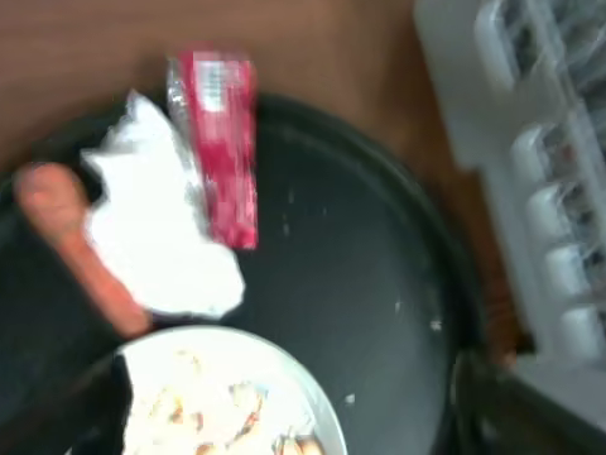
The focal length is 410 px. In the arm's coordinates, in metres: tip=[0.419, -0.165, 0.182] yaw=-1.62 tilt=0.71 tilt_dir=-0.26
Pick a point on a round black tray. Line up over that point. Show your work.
Round black tray: pixel (370, 253)
Spot straight below the gripper: (245, 344)
Offset right in the image: about 0.093 m
Offset up in the image: about 0.067 m
Image right, in the arm's axes = (cos(yaw), sin(yaw)) = (cos(-1.62), sin(-1.62)) = (-0.049, -0.999)
Image up, in the arm's axes = (-sin(yaw), cos(yaw)) = (0.999, -0.049)
Move = offset right * image right + offset up * image up = 0.093 * (-0.049, -0.999) + 0.067 * (0.999, -0.049) = (0.062, -0.096) m
Goal = tip + move = (0.419, -0.165) + (0.062, -0.096) = (0.481, -0.261) m
Distance to move = sqrt(0.062^2 + (-0.096)^2) = 0.114 m
Already lined up (within 0.02 m)? 0.114 >= 0.02, so no
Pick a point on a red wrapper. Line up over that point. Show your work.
Red wrapper: pixel (216, 144)
Spot straight below the gripper: (245, 344)
Offset right in the image: about -0.026 m
Offset up in the image: about 0.132 m
Image right, in the arm's axes = (cos(yaw), sin(yaw)) = (cos(-1.62), sin(-1.62)) = (-0.049, -0.999)
Image up, in the arm's axes = (-sin(yaw), cos(yaw)) = (0.999, -0.049)
Move = offset right * image right + offset up * image up = -0.026 * (-0.049, -0.999) + 0.132 * (0.999, -0.049) = (0.133, 0.020) m
Goal = tip + move = (0.419, -0.165) + (0.133, 0.020) = (0.552, -0.145) m
Distance to move = sqrt(0.133^2 + 0.020^2) = 0.134 m
Already lined up (within 0.02 m)? 0.134 >= 0.02, so no
